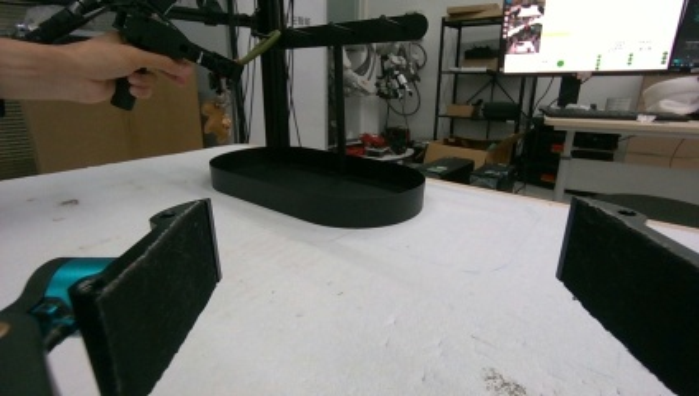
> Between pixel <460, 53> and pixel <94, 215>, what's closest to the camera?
Pixel <94, 215>.
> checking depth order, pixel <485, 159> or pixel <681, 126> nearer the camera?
Pixel <681, 126>.
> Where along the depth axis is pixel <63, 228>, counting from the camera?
0.33 meters.
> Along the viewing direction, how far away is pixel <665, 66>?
1.31 meters.
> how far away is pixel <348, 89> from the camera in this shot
2.90 meters.
